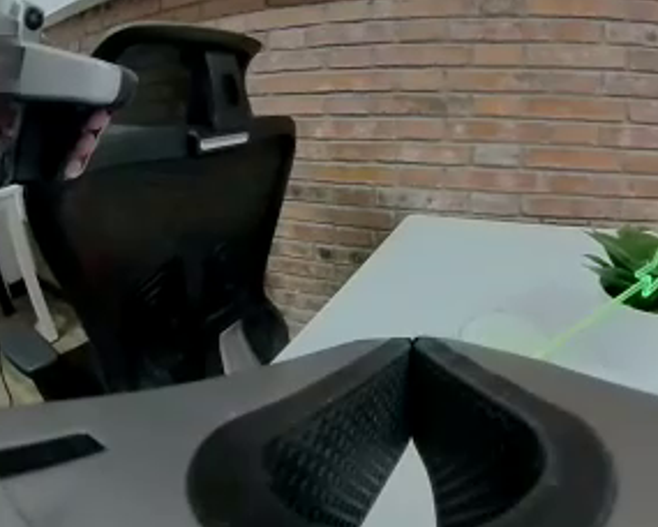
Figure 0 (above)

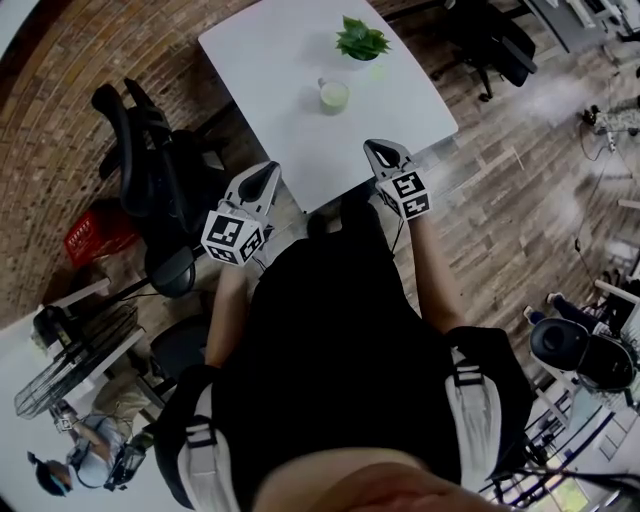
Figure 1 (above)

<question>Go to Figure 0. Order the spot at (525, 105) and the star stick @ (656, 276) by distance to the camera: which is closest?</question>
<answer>The star stick @ (656, 276)</answer>
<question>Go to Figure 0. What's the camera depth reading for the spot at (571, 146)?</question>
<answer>0.639 m</answer>
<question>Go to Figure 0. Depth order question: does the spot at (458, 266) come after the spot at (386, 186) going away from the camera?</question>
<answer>No</answer>
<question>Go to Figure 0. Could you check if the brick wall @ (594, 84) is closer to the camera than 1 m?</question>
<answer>Yes</answer>
